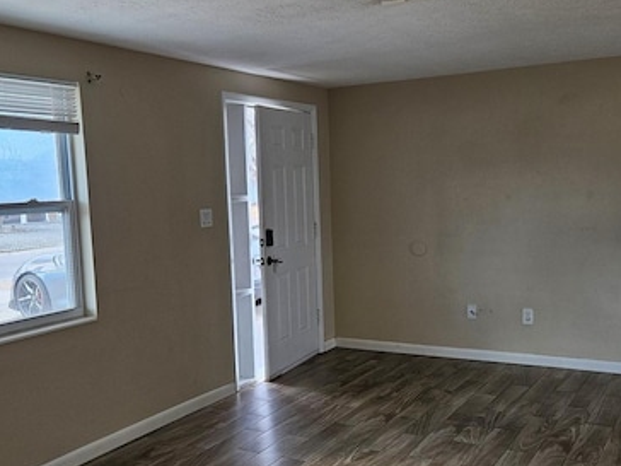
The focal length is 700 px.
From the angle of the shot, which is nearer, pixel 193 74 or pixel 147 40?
pixel 147 40

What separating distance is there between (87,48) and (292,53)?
1180mm

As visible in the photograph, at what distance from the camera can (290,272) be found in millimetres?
5386

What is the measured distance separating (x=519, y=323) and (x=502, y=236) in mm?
677

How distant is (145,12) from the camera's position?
315 centimetres

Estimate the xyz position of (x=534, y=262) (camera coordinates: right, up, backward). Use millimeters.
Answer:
(1669, -219, -5133)

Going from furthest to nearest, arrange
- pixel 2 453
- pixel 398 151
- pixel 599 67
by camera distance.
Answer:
pixel 398 151
pixel 599 67
pixel 2 453

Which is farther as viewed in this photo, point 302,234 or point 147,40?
point 302,234

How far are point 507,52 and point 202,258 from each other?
91.8 inches

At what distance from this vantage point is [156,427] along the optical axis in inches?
161

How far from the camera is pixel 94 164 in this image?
3.73m

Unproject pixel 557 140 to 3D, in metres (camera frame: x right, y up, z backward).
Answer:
(1.76, 0.65, -4.98)

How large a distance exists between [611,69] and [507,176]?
100cm

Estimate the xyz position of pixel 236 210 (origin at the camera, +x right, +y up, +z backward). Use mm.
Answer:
(-522, 151, -4936)

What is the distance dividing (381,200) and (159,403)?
8.42 feet

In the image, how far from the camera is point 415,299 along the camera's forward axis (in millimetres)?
5690

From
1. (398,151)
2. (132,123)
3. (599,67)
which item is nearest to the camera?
(132,123)

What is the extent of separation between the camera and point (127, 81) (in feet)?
12.9

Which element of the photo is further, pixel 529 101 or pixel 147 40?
pixel 529 101

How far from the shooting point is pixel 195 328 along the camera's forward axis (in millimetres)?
4414

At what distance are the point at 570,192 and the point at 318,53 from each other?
209cm

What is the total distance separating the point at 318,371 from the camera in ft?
17.4

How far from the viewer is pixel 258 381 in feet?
16.6
